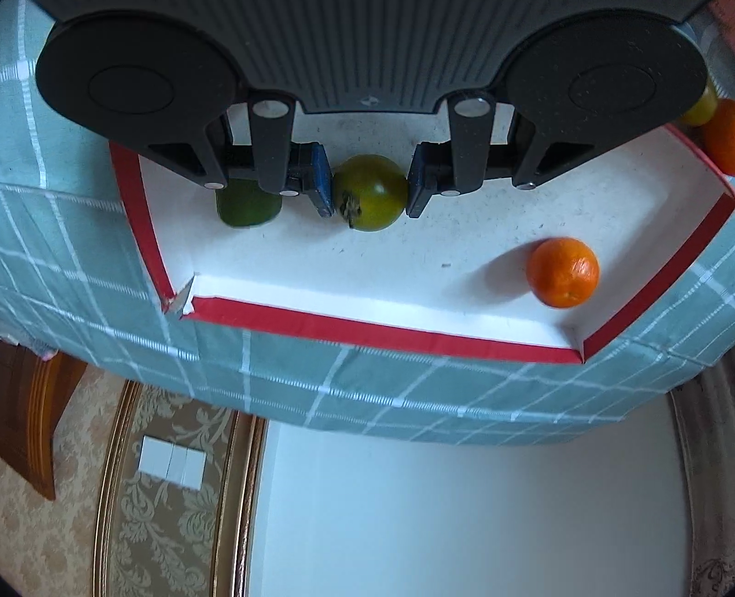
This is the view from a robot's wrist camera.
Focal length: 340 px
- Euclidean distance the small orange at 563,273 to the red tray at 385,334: 12.1 centimeters.
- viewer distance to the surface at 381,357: 31.5 centimeters.
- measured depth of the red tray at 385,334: 23.0 centimeters.
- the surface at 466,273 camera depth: 21.2 centimeters.
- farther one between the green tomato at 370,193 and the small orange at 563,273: The small orange.
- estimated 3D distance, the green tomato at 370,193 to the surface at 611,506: 104.2 centimeters.
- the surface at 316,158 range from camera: 9.4 centimeters.
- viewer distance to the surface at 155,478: 57.7 centimeters.
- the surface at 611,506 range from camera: 62.6 centimeters.
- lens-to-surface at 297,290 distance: 23.0 centimeters.
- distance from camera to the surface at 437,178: 9.6 centimeters.
